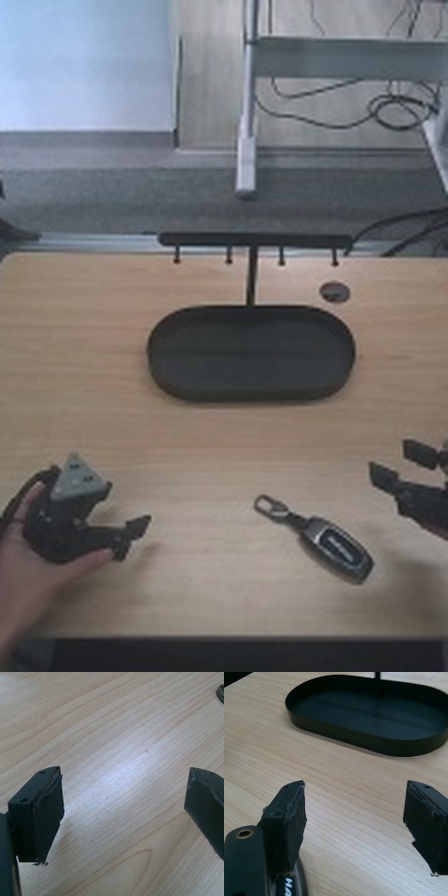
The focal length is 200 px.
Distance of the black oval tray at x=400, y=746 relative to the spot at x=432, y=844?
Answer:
0.210 m
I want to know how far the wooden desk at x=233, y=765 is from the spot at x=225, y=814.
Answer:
0.093 m
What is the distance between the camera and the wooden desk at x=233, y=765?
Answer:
0.319 m
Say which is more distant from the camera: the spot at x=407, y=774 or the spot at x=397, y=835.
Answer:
the spot at x=407, y=774
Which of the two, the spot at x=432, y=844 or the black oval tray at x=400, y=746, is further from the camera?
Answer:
the black oval tray at x=400, y=746
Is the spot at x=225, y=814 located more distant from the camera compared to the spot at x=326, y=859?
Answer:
yes
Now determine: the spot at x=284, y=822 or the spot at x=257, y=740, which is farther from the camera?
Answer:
the spot at x=257, y=740
